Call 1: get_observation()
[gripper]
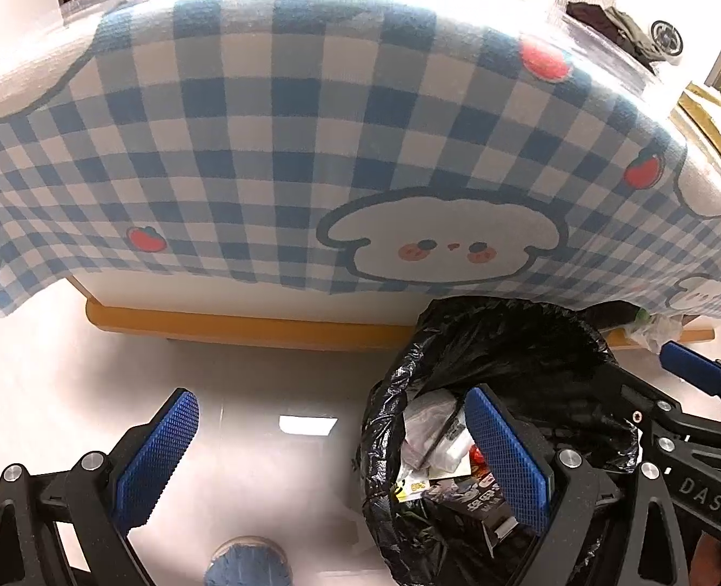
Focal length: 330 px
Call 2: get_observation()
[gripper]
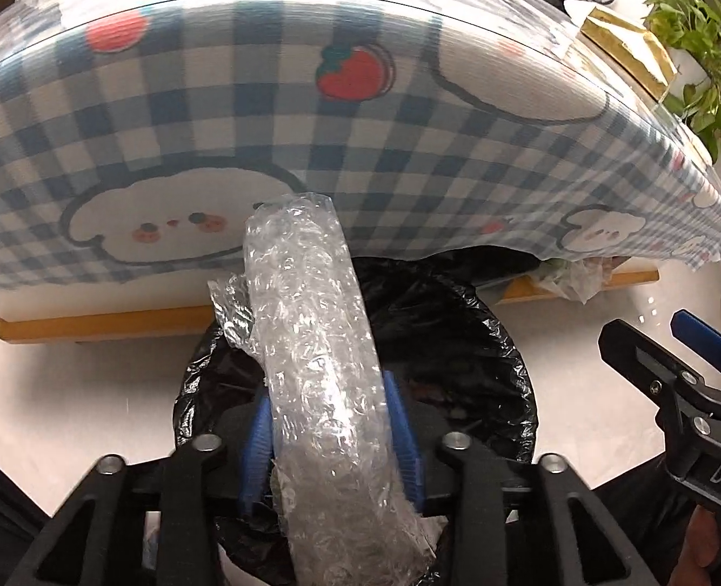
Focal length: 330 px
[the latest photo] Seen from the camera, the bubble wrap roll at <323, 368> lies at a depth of 3.9 in.
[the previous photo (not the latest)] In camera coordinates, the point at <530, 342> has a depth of 12.4 in.
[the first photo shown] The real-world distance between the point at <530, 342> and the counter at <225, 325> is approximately 12.5 in.
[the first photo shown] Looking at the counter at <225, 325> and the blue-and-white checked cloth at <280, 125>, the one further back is the counter.
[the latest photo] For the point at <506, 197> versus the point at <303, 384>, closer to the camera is the point at <303, 384>.
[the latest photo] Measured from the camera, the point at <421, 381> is 13.6 in away.
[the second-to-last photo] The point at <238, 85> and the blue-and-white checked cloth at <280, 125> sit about 0.8 in from each other.
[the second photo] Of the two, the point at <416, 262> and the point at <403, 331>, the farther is the point at <403, 331>.
